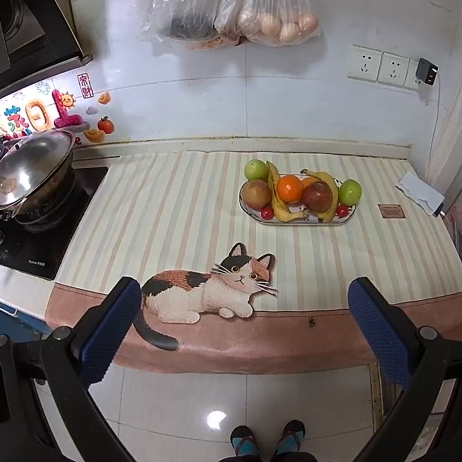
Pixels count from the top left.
**Question:** If this photo were mirrored by mistake, on which side of the brown fruit at [316, 198] would the small brown card at [390, 210] appear, left or right?
**Answer:** left

**Question:** If the arm picks up the brown fruit at [316, 198] and sets it down on the small brown card at [390, 210], is its sideways motion in the image rightward?
**Answer:** yes

